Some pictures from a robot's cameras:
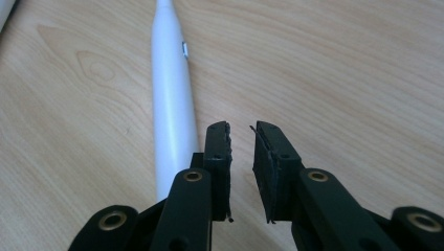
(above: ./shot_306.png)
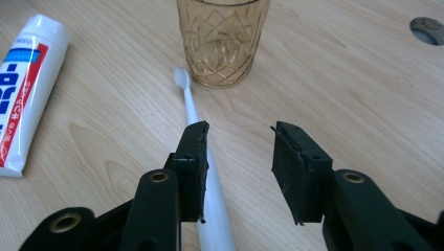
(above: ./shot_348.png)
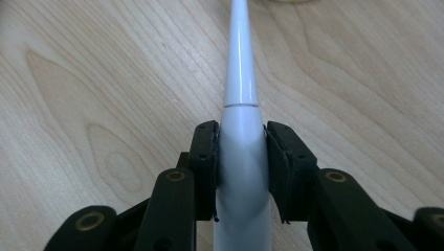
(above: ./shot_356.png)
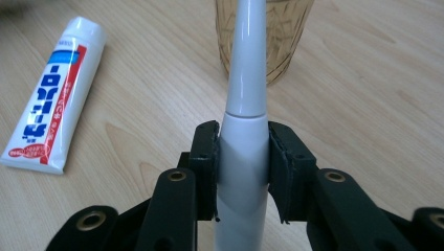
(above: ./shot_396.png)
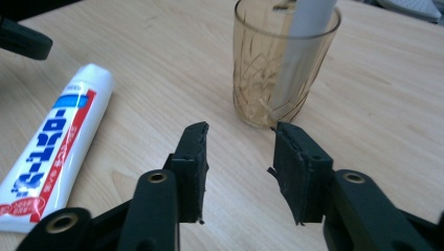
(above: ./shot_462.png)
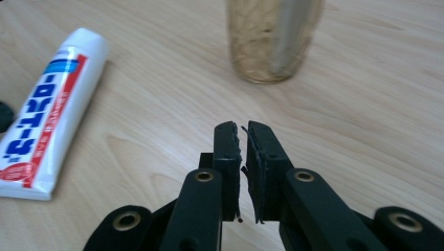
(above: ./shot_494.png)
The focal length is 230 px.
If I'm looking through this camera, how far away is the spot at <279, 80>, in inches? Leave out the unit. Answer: 8.3
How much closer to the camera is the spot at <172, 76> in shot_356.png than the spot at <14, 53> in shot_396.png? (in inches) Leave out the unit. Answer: 5.6
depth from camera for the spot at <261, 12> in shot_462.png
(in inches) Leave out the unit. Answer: 7.8
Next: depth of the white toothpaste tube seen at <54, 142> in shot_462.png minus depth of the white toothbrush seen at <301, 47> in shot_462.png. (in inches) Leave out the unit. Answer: 1.3
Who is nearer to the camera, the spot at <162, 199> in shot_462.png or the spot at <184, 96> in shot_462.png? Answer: spot at <162, 199> in shot_462.png
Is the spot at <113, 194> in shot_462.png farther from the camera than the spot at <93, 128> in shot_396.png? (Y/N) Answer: N
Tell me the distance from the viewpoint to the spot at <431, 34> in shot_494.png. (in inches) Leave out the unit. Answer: 9.1
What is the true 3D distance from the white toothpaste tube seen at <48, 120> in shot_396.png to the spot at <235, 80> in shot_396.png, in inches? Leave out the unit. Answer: 7.6
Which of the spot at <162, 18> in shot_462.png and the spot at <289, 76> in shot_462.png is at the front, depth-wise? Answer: spot at <289, 76> in shot_462.png
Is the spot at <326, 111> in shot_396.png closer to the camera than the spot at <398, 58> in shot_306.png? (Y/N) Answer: N
